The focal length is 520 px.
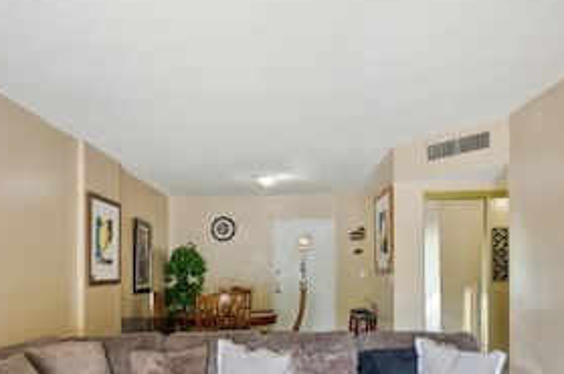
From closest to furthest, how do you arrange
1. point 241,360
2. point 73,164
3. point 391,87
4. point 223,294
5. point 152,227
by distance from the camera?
point 241,360, point 391,87, point 73,164, point 223,294, point 152,227

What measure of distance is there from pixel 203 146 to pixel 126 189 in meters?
1.34

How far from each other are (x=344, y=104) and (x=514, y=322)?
198 centimetres

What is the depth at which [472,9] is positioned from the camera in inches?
94.9

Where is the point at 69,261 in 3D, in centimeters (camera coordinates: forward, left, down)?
(399, 166, 60)

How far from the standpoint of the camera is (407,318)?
4.49 m

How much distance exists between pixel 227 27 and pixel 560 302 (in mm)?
2487

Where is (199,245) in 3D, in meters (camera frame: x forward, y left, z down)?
(7.43, 1.20, 0.88)

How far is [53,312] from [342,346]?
6.93 ft

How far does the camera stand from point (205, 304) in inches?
202

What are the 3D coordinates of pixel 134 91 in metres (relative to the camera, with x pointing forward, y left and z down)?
(3.29, 0.90, -0.55)

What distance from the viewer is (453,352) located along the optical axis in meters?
2.80

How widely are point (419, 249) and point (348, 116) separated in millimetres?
1461

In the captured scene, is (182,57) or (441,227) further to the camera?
(441,227)

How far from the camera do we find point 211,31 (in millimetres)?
2550

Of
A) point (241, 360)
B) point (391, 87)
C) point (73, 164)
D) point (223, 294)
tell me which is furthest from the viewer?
point (223, 294)

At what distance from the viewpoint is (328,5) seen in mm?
2333

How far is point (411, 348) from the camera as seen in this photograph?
9.74 ft

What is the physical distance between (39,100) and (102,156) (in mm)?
1363

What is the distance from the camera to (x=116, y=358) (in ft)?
9.79

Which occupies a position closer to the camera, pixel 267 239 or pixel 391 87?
pixel 391 87

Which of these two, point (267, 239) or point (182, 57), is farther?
point (267, 239)

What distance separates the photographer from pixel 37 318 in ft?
11.1
